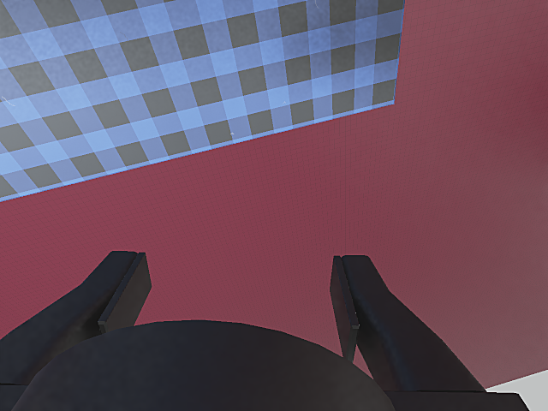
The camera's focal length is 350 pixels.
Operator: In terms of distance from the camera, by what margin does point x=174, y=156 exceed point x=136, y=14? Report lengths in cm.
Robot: 6.5 centimeters.
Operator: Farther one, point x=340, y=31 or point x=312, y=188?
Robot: Point x=312, y=188.
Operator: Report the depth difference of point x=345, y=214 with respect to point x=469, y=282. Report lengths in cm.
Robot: -63.5 centimeters.
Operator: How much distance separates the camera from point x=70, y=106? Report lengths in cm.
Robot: 22.2 centimeters.
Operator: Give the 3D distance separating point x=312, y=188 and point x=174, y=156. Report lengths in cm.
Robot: 102.4 centimeters.
